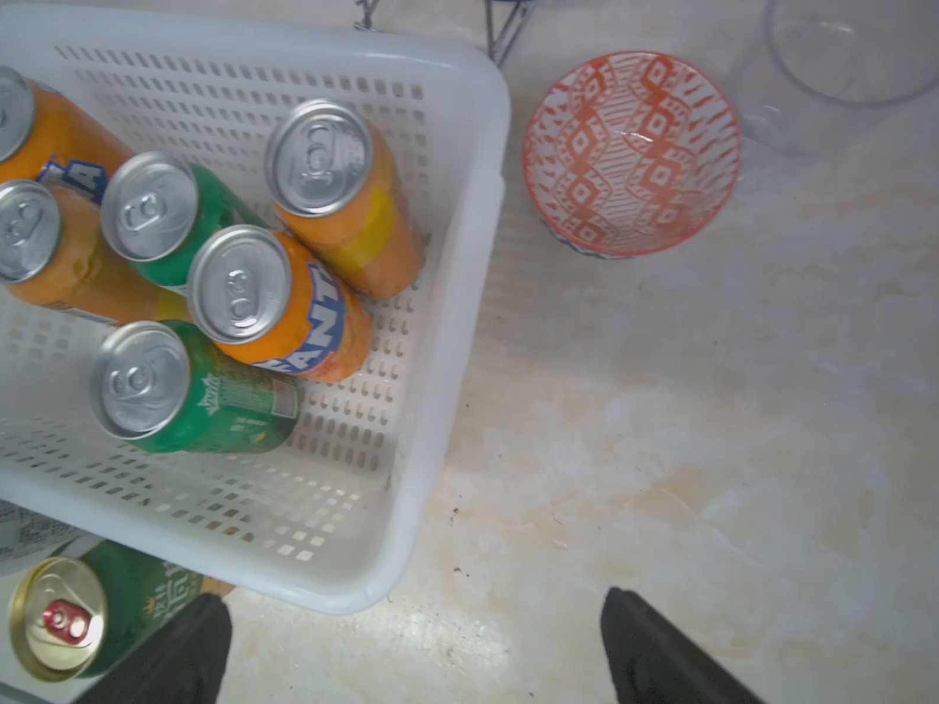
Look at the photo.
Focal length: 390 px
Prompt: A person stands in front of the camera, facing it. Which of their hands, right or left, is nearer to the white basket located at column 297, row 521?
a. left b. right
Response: b.

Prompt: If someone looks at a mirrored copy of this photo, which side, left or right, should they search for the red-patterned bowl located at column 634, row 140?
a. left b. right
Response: a.

